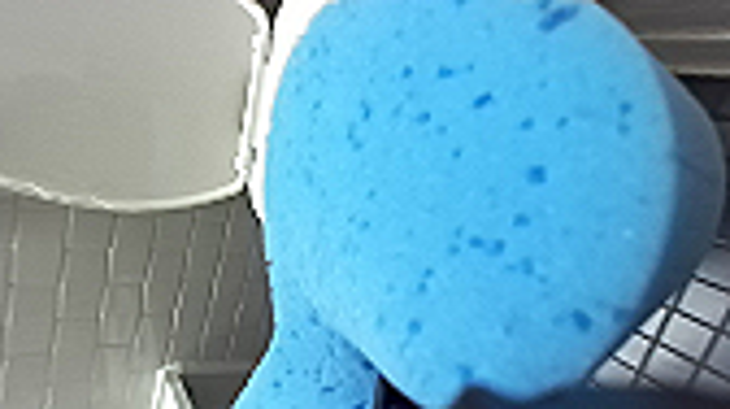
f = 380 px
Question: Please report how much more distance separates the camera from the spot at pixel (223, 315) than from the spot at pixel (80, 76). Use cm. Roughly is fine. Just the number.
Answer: 50

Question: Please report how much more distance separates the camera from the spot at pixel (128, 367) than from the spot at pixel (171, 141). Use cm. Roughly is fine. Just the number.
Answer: 33

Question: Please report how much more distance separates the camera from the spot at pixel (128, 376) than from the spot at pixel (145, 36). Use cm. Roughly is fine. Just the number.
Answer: 37

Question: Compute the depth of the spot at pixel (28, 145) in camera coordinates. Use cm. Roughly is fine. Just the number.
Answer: 50

